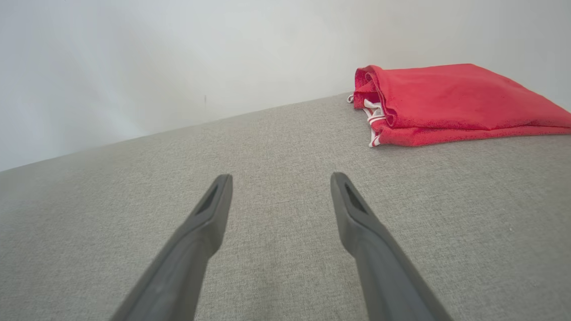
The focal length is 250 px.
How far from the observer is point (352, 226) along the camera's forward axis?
0.083 metres

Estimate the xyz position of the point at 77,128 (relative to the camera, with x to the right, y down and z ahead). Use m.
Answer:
(-0.489, -0.075, 0.576)

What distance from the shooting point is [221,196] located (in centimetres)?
9.5

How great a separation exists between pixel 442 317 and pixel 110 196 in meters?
0.314

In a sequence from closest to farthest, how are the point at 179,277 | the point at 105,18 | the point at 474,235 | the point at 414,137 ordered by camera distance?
the point at 179,277, the point at 474,235, the point at 414,137, the point at 105,18

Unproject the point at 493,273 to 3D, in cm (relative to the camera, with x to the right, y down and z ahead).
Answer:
(12.6, 6.8, 13.9)

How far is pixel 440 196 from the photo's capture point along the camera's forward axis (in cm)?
19.1

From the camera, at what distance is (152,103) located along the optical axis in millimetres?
562

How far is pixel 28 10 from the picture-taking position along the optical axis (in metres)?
0.458

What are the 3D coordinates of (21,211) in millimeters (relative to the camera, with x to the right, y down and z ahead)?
(-313, 60, 279)

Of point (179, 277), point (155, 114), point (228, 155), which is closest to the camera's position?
point (179, 277)

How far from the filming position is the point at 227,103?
0.576 meters

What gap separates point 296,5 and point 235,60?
0.160 m

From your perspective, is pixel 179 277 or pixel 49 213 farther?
pixel 49 213

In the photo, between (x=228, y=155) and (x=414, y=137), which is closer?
(x=414, y=137)

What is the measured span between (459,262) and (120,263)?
245mm

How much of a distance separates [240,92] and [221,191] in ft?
1.649

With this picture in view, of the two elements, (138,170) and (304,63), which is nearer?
(138,170)

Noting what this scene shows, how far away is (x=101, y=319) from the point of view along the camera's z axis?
0.156m

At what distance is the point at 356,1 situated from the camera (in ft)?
1.624

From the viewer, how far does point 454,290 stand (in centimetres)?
13.6

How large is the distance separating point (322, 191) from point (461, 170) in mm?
123

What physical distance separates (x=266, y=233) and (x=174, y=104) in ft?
1.586
